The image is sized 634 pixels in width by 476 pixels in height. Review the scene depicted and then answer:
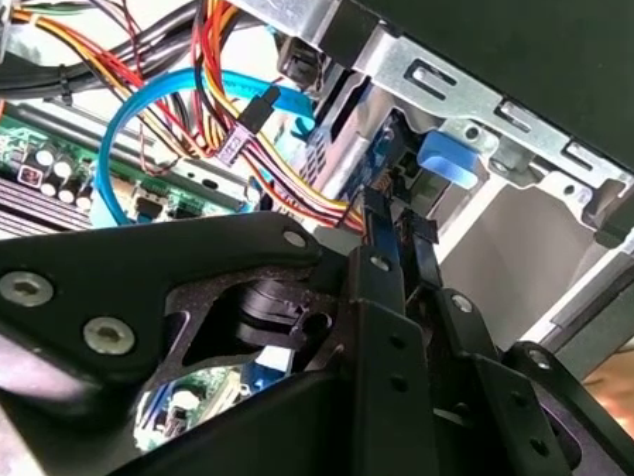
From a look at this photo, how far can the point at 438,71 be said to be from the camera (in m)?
0.126

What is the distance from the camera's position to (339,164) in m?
0.168

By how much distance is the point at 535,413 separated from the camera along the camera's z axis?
9.0 centimetres

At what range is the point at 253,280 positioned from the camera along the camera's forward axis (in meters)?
0.103

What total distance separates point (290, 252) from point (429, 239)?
5.5cm

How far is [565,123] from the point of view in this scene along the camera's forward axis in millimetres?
131

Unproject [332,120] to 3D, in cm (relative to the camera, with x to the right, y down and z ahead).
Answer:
(0.6, -4.2, 20.1)

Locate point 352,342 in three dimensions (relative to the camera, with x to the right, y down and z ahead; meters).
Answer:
(0.006, 0.017, 0.090)

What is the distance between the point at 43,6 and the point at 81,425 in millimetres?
238

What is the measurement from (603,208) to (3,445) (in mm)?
150

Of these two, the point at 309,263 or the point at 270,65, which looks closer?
the point at 309,263

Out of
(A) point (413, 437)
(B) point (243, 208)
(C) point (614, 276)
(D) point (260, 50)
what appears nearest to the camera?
(A) point (413, 437)

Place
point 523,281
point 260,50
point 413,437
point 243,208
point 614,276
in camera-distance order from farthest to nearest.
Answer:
point 243,208 → point 260,50 → point 523,281 → point 614,276 → point 413,437

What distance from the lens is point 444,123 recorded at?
14.5cm

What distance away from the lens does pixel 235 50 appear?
28.5cm

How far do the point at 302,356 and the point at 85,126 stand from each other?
23.6 cm

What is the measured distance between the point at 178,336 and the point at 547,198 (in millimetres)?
177

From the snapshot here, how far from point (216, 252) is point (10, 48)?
24.5 centimetres

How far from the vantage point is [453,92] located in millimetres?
130

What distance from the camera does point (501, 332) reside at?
0.206 meters

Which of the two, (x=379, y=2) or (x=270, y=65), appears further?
(x=270, y=65)

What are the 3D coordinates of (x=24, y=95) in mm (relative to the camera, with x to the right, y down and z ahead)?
(-116, -57, 230)

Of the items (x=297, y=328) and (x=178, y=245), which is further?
(x=297, y=328)
